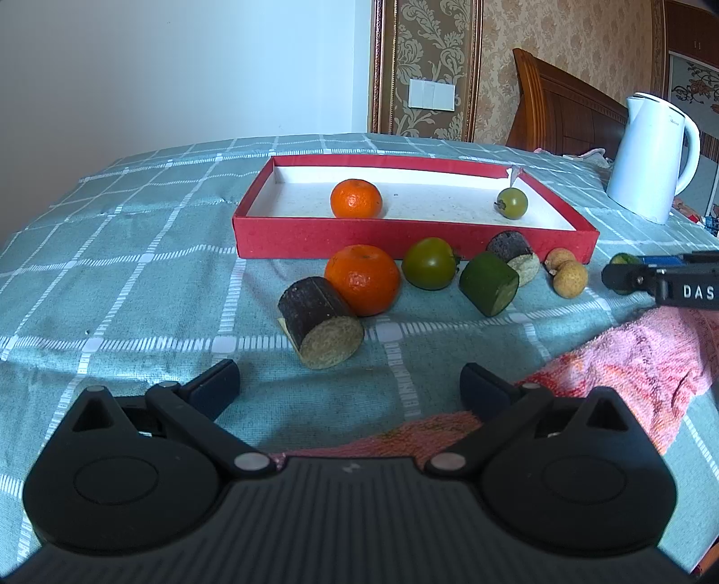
For the log: distance between the spot at column 557, row 349 and the spot at column 439, row 516? Answer in m. Just the number.
0.167
Work out how far the spot at column 557, row 349 is from the camera's viewpoint. Answer in m. Just the number.
0.171
Please compute the straight-line distance between the spot at column 217, row 19 and the spot at column 240, row 420. Answer in m. Just the number.
0.920
Distance from camera to the spot at column 468, row 232 minus distance to the spot at column 361, row 555: what is it? Answer in m. Just the number.
0.189
